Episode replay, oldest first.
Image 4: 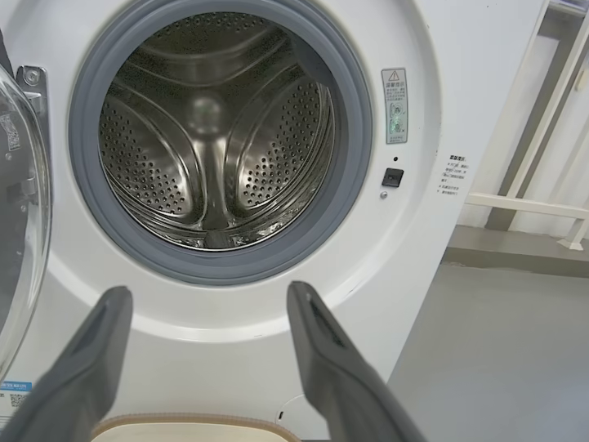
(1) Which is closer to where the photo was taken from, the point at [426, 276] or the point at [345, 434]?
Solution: the point at [345, 434]
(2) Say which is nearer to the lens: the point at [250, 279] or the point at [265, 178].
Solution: the point at [250, 279]
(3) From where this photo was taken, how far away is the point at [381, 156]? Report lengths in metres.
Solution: ~0.474m
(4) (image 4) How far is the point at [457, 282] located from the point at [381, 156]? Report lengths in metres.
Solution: ~0.932m
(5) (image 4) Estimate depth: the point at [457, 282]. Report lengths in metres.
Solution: ~1.292m
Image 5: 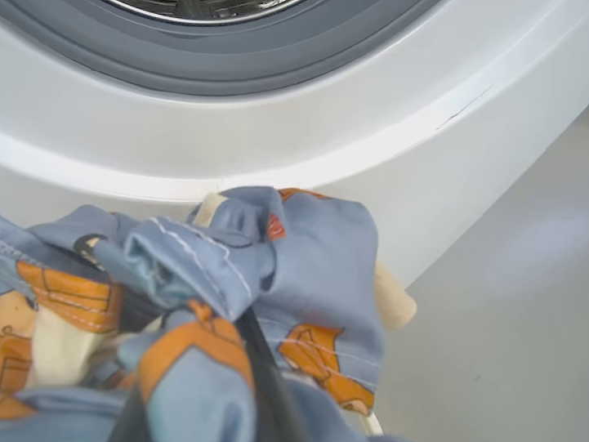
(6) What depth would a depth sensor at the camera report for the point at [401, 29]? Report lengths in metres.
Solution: ~0.252m
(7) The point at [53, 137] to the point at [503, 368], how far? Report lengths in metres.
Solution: ~0.573m
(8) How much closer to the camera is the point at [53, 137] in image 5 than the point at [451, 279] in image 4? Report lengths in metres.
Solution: 1.064m
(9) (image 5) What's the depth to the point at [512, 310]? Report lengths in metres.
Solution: ~0.627m
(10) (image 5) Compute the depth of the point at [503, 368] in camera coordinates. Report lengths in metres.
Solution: ~0.559m
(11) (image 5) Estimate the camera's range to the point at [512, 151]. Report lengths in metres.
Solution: ~0.343m
